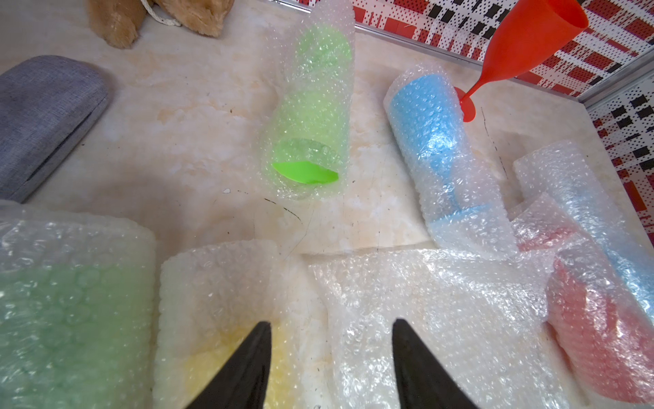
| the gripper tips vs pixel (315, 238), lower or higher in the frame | lower |
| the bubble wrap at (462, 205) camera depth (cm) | 26.4 |
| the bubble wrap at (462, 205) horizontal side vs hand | right |
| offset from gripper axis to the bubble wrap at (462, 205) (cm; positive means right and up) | 15.1, -3.4 |
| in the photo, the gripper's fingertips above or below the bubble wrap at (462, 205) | below |
